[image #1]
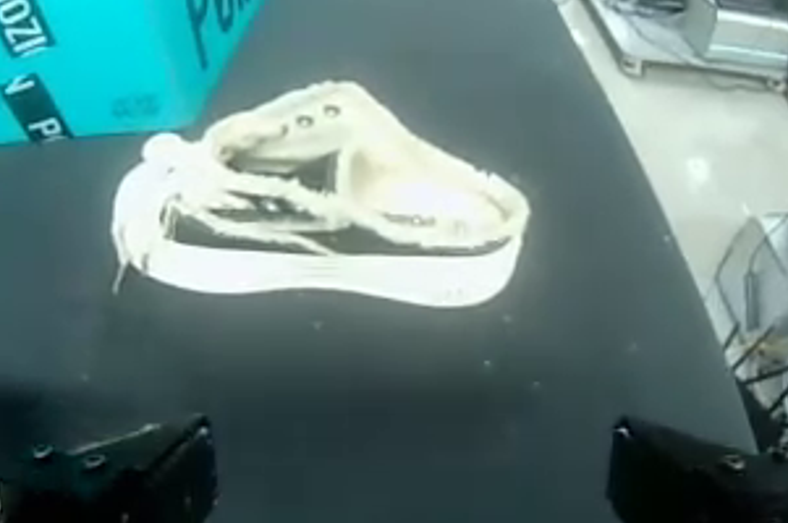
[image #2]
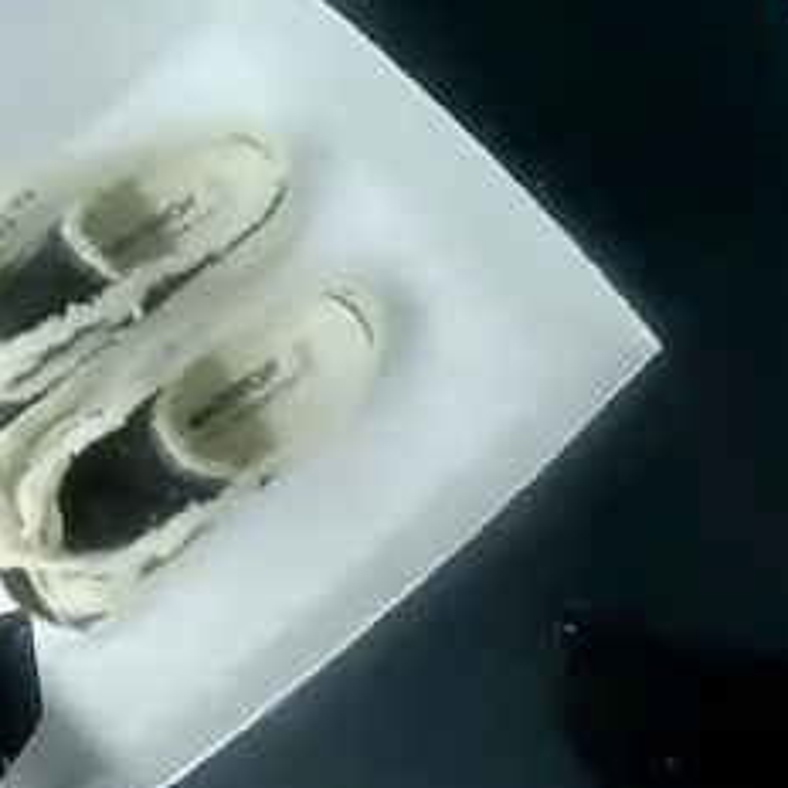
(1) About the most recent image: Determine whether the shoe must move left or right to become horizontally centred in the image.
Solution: right
